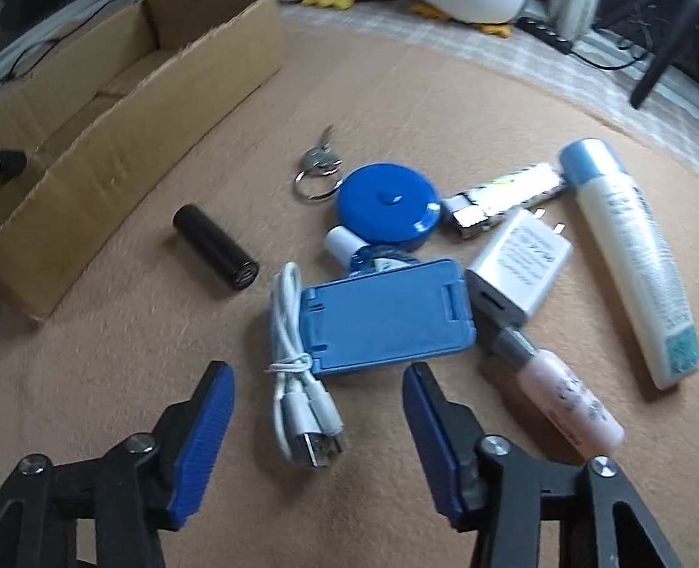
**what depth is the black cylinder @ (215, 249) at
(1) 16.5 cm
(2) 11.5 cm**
1

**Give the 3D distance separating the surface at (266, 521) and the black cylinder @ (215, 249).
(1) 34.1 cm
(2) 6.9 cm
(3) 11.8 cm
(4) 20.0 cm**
3

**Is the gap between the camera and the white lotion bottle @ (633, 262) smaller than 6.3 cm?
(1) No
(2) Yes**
1

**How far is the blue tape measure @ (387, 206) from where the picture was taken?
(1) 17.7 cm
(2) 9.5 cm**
1

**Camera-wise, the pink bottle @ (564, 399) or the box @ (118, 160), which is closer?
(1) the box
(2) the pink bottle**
2

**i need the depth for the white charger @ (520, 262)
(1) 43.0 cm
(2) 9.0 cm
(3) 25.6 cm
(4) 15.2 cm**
4

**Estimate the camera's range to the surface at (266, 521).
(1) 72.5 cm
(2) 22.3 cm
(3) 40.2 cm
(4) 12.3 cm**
4

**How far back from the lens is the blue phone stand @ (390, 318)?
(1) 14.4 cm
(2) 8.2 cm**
1

